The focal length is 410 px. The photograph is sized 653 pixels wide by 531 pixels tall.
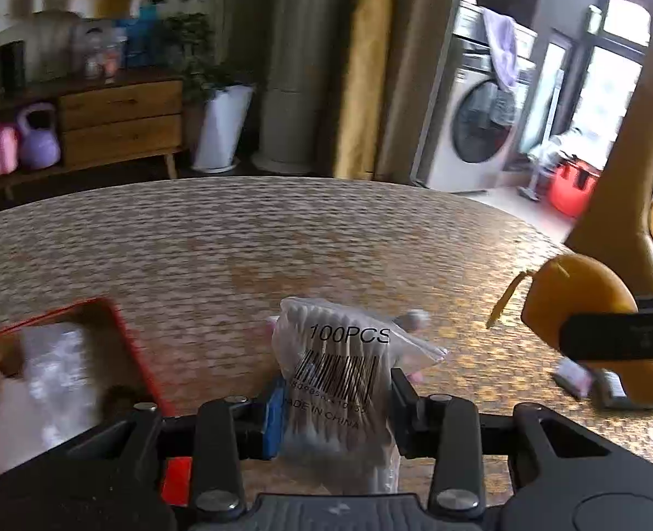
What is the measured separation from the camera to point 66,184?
1.478m

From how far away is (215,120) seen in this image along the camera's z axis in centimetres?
159.9

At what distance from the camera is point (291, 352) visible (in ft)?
0.530

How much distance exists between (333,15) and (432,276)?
4.551ft

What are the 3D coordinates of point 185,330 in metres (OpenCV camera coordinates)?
(-0.143, 0.065, 0.396)

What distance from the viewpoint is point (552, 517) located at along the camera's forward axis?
4.5 centimetres

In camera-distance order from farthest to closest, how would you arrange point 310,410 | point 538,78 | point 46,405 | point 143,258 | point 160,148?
point 538,78
point 160,148
point 143,258
point 46,405
point 310,410

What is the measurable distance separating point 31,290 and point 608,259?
109.8cm

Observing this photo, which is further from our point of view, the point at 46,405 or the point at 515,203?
the point at 515,203

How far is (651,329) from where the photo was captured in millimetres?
115

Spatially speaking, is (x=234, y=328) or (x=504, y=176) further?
(x=504, y=176)

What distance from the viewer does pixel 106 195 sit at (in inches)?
23.40

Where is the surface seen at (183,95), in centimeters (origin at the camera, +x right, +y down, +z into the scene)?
(-57.4, -68.4, 148.5)

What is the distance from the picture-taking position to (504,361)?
424 millimetres

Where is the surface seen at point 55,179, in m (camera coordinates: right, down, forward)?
(-1.198, -0.389, 1.502)

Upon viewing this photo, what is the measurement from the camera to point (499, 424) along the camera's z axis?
0.294 ft

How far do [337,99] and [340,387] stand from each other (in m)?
1.615

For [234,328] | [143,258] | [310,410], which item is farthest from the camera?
[143,258]

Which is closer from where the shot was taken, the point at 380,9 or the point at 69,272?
the point at 69,272

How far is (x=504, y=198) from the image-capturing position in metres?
2.223

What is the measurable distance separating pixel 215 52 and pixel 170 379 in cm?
161.6

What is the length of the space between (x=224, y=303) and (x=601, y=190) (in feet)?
2.917

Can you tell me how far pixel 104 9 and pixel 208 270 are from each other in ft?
4.933
